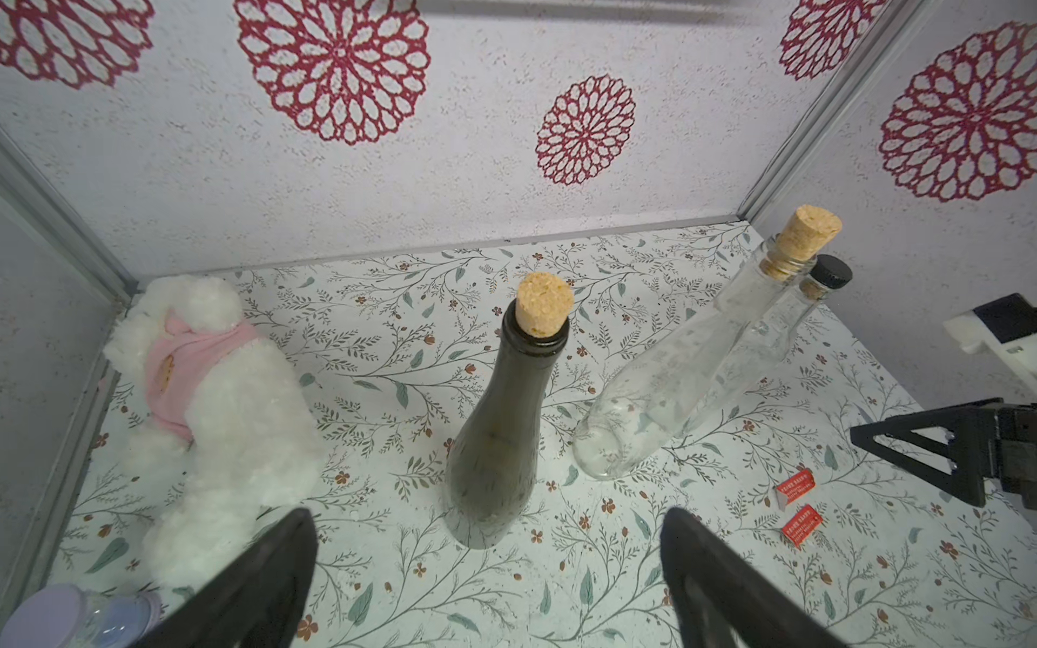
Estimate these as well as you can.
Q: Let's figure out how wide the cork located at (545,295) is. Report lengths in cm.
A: 2.1cm.
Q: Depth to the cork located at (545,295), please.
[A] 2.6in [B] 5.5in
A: [B]
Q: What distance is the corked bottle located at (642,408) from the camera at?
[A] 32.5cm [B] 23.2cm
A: [A]
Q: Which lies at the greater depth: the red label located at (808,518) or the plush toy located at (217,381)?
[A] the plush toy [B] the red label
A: [B]
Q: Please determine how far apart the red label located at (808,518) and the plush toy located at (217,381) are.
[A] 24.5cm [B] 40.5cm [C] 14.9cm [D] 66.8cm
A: [D]
